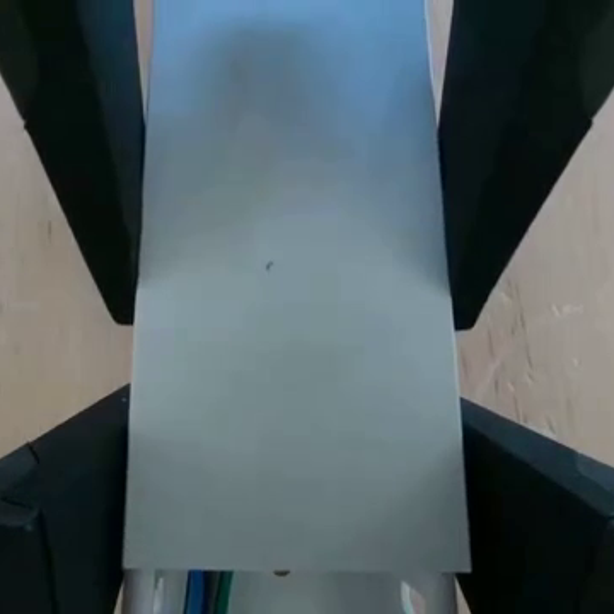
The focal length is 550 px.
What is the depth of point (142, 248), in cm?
9.0
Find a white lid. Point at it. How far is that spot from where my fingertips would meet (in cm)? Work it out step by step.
Where the fingertips would meet: pixel (284, 408), depth ≈ 11.0 cm
White lid: pixel (297, 324), depth ≈ 8.6 cm
Ahead = object depth - fingertip depth = 8.6 - 11.0 = -2.4 cm
Right of the fingertips ≈ 0.0 cm
Down from the fingertips ≈ -1.7 cm
Total distance = √(ahead² + right² + down²) = √((-2.4)² + 0.0² + (-1.7)²) = 2.9 cm
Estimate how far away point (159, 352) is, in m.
0.086
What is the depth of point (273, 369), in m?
0.085
